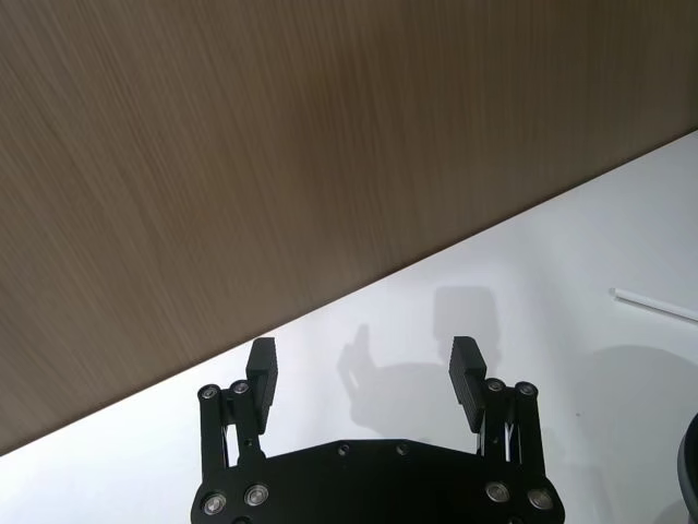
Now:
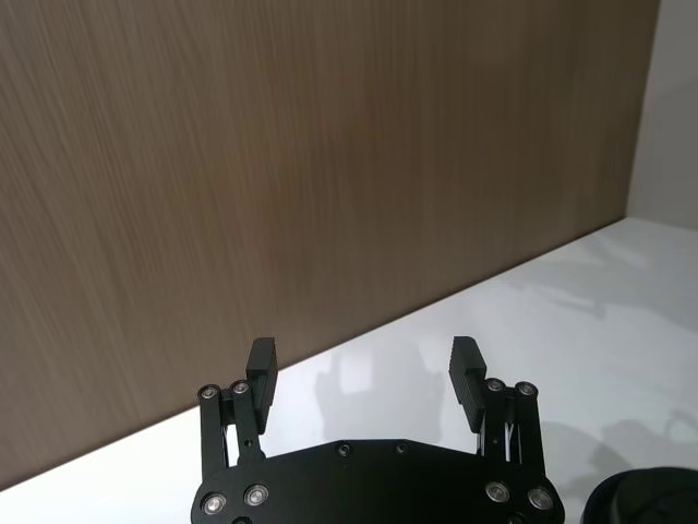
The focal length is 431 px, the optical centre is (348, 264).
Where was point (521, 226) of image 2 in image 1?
[594, 137]
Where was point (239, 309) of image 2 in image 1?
[277, 242]
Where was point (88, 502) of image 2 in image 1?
[143, 435]
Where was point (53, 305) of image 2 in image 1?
[86, 243]
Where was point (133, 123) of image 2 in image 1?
[140, 37]
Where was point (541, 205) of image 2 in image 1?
[619, 111]
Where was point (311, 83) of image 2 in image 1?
out of view
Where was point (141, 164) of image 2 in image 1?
[154, 84]
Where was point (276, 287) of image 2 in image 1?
[315, 217]
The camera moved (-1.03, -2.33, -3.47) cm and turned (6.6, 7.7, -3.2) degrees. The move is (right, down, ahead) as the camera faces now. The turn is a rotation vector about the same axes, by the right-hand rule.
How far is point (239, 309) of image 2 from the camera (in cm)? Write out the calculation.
Same point in image 1: (277, 242)
Lens distortion: small
With the camera's turn undone = (277, 242) rotated by (-6.6, -7.7, 3.2) degrees = (216, 286)
Shift in x = 216 - 239 = -23 px
Pixels from centre = 216 - 348 = -132 px
Depth = (focal length × move right - pixels from centre × move ahead) / shift = (431 × (-1.03) - (-132) × (-3.47)) / (-23) = (-443.93 - 458.04) / (-23) = -901.97 / (-23) = 39.2 cm
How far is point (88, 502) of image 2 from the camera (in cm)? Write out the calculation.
Same point in image 1: (143, 435)
Lens distortion: small
With the camera's turn undone = (143, 435) rotated by (-6.6, -7.7, 3.2) degrees = (40, 497)
Shift in x = 40 - 88 = -48 px
Pixels from centre = 40 - 348 = -308 px
Depth = (focal length × move right - pixels from centre × move ahead) / shift = (431 × (-1.03) - (-308) × (-3.47)) / (-48) = (-443.93 - 1068.76) / (-48) = -1512.69 / (-48) = 31.5 cm
